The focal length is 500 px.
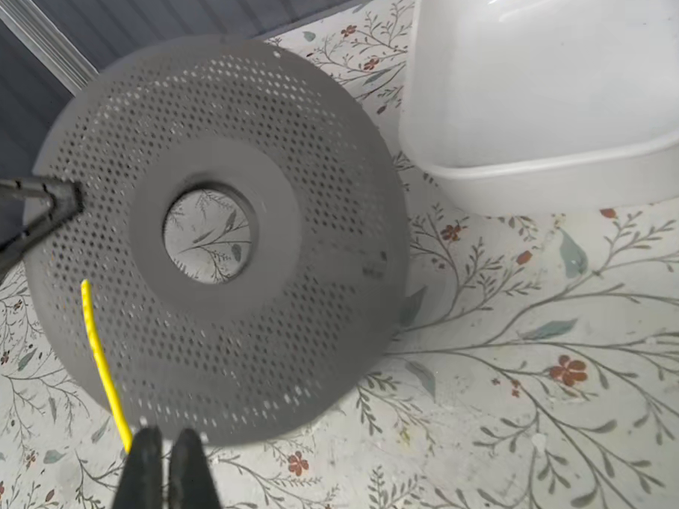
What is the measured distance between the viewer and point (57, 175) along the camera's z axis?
9.18 inches

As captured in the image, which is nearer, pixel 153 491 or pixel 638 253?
pixel 153 491

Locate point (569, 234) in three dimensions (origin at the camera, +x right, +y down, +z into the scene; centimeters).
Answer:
(13.0, -1.6, 37.0)

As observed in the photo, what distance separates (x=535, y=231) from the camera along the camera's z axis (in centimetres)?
37.8

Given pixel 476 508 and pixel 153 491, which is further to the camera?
pixel 476 508

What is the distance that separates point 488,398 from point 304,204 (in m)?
0.156

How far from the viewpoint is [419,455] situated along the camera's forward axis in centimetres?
33.8

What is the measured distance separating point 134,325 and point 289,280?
0.078m

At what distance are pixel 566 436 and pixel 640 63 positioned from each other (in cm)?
23.9

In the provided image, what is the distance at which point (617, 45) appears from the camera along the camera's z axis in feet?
1.378

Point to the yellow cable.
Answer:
[100,355]

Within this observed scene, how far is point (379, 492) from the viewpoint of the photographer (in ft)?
1.099

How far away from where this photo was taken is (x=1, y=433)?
49.4cm

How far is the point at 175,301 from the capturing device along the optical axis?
0.243 meters

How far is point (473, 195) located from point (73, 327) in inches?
10.17

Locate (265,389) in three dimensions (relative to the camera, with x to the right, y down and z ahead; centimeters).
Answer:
(-3.6, 5.8, 24.2)

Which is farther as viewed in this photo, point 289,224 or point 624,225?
point 624,225

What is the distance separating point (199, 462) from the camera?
0.084 metres
